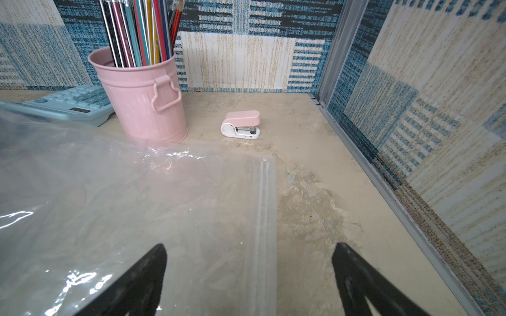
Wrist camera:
fingertip move to the calculator at pixel x=81, y=103 ... Left 11.4 inches, up 1.1 inches and forward 9.6 inches.
lateral move to align with the pink cup at pixel x=143, y=91 ... Left 5.1 inches.
forward distance from the jaw tips along the tool axis to the pink cup at pixel x=143, y=91 ... 6.2 inches.
